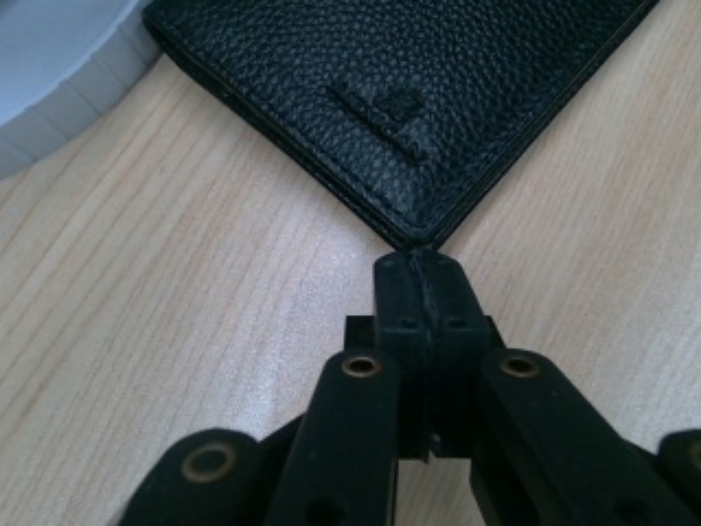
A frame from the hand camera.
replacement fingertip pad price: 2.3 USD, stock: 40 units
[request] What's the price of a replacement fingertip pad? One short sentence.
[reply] A replacement fingertip pad costs 2.3 USD.
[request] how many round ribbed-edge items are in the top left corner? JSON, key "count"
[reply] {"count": 1}
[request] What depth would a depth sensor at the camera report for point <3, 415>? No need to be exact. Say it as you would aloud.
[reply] One hundred eleven millimetres
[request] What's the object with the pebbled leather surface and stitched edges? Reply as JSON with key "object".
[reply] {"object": "wallet"}
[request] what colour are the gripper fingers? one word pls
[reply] Black
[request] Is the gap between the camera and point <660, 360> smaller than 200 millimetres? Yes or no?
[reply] Yes
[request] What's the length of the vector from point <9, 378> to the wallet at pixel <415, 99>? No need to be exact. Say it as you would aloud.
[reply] One hundred sixteen millimetres
